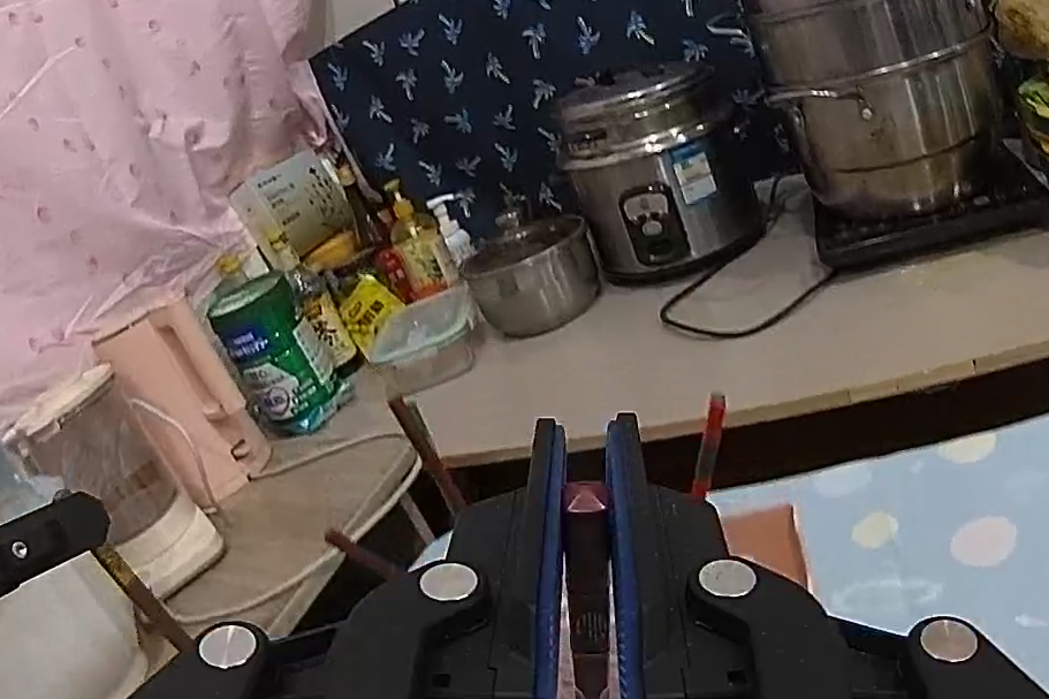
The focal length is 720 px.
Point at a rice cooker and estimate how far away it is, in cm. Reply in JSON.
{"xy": [656, 176], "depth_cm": 87.7}
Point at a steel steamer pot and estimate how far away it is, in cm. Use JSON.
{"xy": [872, 67], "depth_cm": 66.4}
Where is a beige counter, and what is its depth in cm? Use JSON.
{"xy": [928, 310], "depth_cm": 63.9}
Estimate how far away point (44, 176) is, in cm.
71.0
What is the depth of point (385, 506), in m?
0.60
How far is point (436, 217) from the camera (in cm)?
118.3
